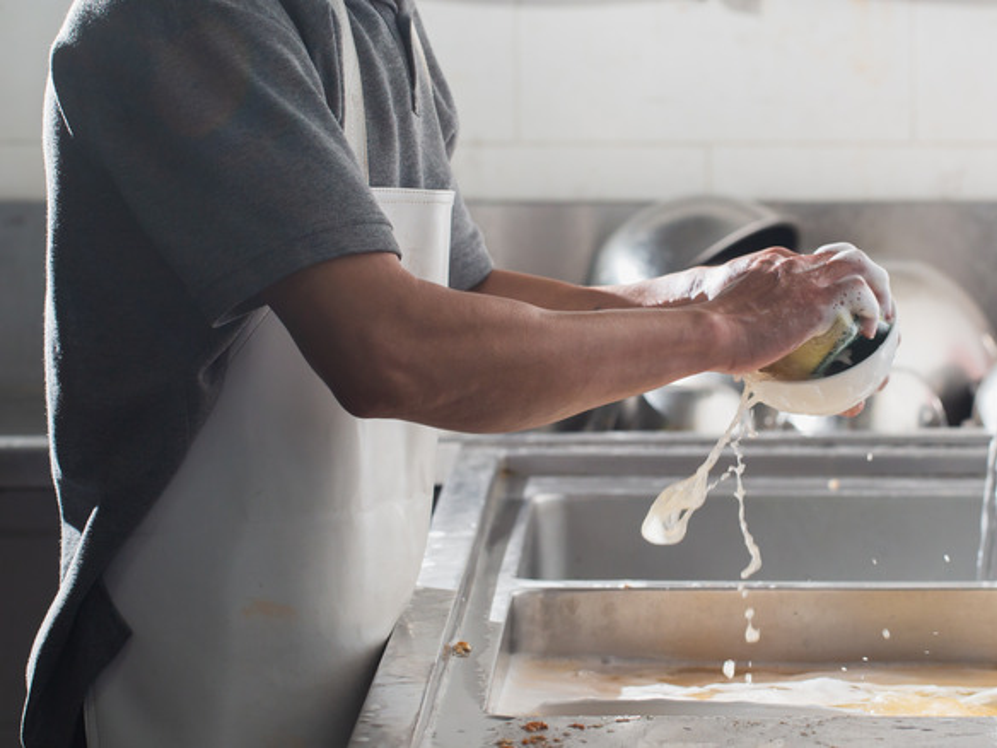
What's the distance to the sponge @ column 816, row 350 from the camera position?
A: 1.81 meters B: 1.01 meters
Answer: A: 1.81 meters
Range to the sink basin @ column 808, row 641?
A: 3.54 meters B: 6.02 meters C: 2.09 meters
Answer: C: 2.09 meters
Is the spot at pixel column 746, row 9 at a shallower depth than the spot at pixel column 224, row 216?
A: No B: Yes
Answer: A: No
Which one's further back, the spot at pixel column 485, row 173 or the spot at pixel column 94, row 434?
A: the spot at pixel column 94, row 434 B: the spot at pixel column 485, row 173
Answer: B: the spot at pixel column 485, row 173
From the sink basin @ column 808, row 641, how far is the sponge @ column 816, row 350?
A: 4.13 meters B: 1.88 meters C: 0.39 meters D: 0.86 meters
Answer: C: 0.39 meters
